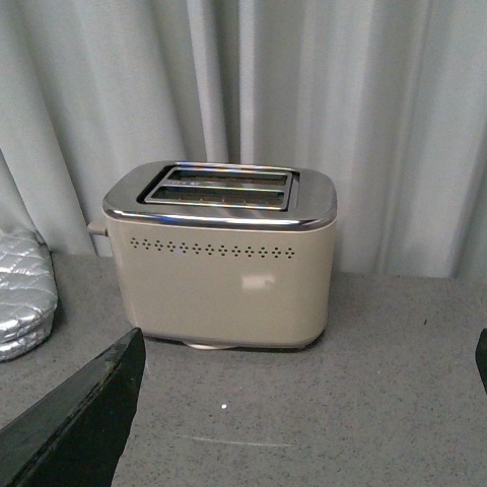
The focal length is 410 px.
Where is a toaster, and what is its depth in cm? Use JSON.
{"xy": [220, 255], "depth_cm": 40.6}
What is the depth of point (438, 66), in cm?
50.3
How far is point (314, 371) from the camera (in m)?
0.458
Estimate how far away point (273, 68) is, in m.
0.528
